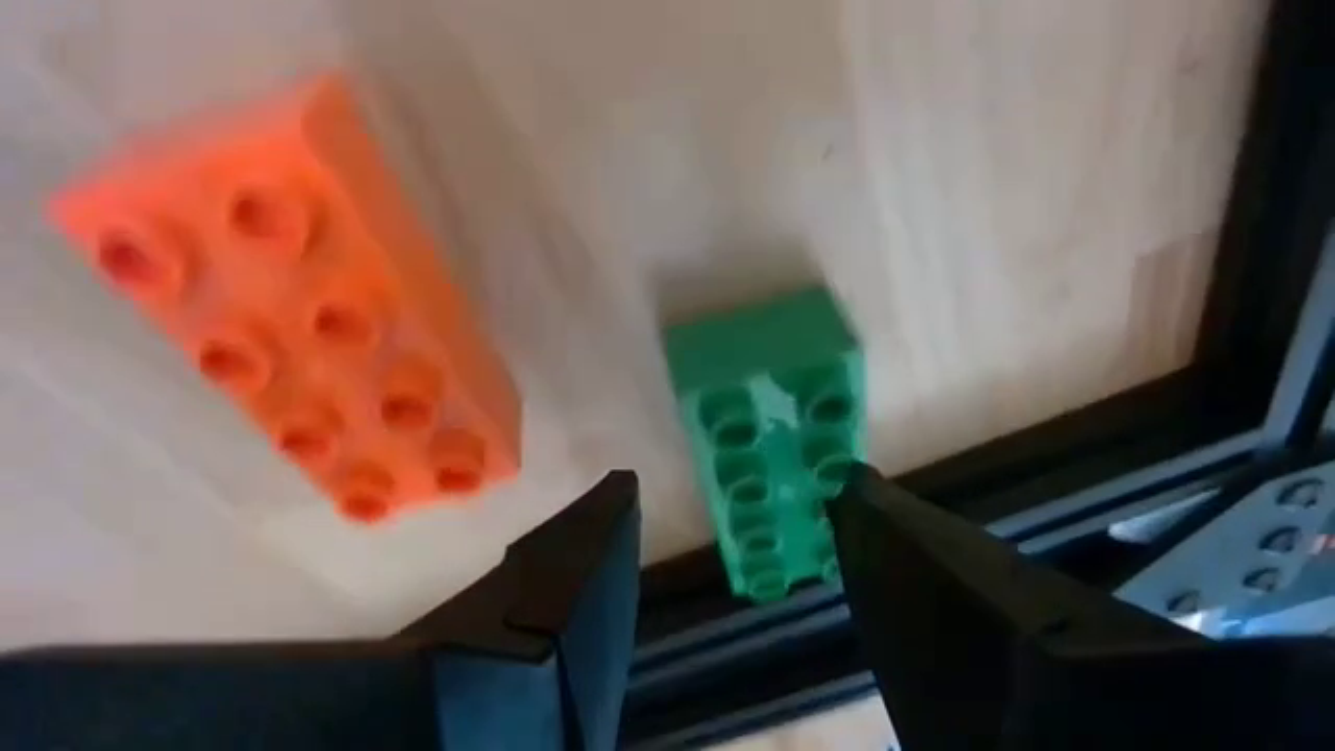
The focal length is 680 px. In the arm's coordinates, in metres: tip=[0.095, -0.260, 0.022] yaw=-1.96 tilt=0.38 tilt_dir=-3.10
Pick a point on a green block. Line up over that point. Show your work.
Green block: pixel (770, 426)
Going straight down, the gripper lands at: (723, 458)
Gap right in the picture ≈ 0.008 m
Gap up in the picture ≈ 0.005 m
Picture right, in the arm's axes = (cos(yaw), sin(yaw)) = (cos(-1.96), sin(-1.96)) = (-0.379, -0.925)
Picture up, in the arm's axes = (-sin(yaw), cos(yaw)) = (0.925, -0.379)
Move = gap right * picture right + gap up * picture up = 0.008 * (-0.379, -0.925) + 0.005 * (0.925, -0.379) = (0.002, -0.009) m
New position = tip + move = (0.095, -0.260) + (0.002, -0.009) = (0.097, -0.269) m
Distance to move = sqrt(0.002^2 + (-0.009)^2) = 0.009 m
Lined up already (within 0.02 m)? 0.009 < 0.02, so yes
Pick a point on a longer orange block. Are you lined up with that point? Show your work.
Longer orange block: pixel (293, 293)
Going straight down, the gripper lands at: (723, 458)
Gap right in the picture ≈ -0.058 m
Gap up in the picture ≈ 0.038 m
Picture right, in the arm's axes = (cos(yaw), sin(yaw)) = (cos(-1.96), sin(-1.96)) = (-0.379, -0.925)
Picture up, in the arm's axes = (-sin(yaw), cos(yaw)) = (0.925, -0.379)
Move = gap right * picture right + gap up * picture up = -0.058 * (-0.379, -0.925) + 0.038 * (0.925, -0.379) = (0.057, 0.039) m
New position = tip + move = (0.095, -0.260) + (0.057, 0.039) = (0.152, -0.221) m
Distance to move = sqrt(0.057^2 + 0.039^2) = 0.069 m
Lined up (within 0.02 m)? 0.069 >= 0.02, so no
